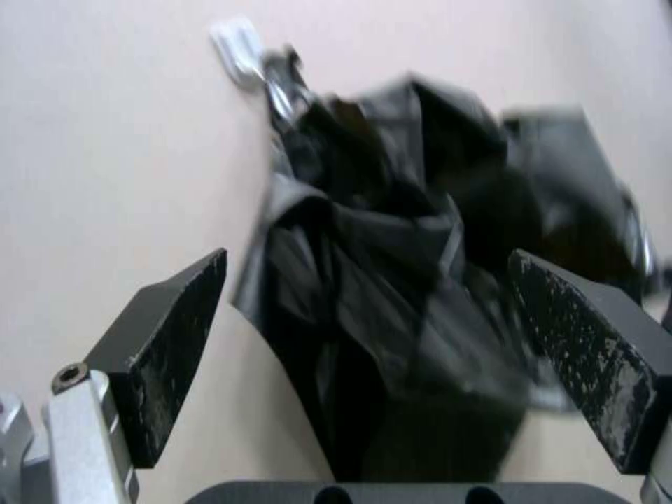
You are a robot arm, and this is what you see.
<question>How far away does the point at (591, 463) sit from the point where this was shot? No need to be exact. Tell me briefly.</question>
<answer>Approximately 18 in.</answer>
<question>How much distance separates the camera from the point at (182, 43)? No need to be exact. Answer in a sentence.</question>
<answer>The depth is 12 in.</answer>
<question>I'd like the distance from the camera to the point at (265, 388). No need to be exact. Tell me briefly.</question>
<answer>Roughly 11 in.</answer>
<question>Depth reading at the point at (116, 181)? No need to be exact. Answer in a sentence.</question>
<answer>The point at (116, 181) sits about 11 in away.</answer>
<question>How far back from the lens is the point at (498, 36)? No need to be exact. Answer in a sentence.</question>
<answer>I'd say 20 in.</answer>
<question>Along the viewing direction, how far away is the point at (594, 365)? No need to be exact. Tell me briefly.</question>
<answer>Estimated at 3 in.</answer>
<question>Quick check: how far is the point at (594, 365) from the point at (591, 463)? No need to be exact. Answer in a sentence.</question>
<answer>I get 19 in.</answer>
